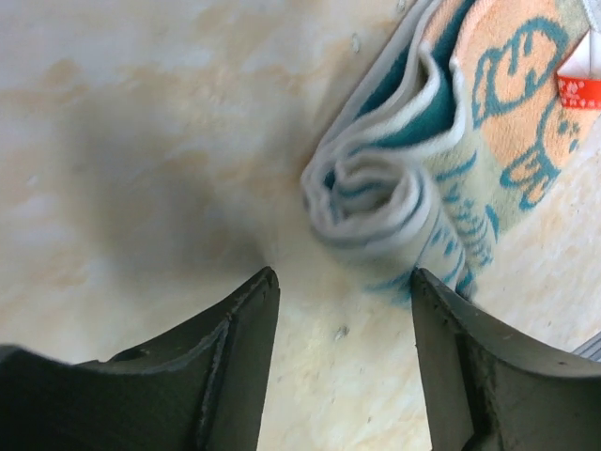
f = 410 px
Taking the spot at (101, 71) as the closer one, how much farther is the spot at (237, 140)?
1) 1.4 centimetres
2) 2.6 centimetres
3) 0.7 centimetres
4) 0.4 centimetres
2

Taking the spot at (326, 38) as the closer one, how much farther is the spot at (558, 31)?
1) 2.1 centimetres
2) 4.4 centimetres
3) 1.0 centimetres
2

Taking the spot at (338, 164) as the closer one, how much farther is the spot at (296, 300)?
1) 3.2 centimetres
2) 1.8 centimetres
1

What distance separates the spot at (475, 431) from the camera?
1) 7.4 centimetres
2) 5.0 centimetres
1

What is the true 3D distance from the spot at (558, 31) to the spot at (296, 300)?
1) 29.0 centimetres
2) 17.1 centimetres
2

